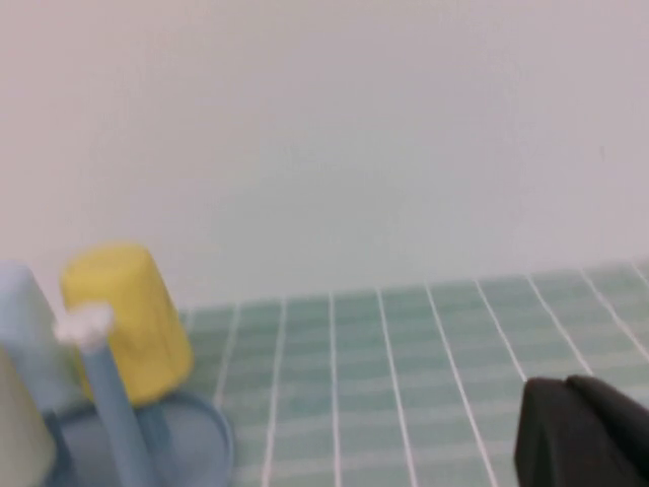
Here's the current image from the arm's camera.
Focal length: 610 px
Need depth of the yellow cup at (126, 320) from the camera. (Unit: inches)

Roughly 14.7 inches

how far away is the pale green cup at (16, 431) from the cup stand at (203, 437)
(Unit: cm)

Roughly 12.8 centimeters

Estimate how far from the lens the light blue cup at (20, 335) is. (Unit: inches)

Roughly 14.8 inches

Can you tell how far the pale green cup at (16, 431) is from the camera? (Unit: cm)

Roughly 33.7 centimeters

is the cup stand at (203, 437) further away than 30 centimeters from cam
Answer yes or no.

Yes

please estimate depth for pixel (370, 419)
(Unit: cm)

Roughly 42.6 centimeters

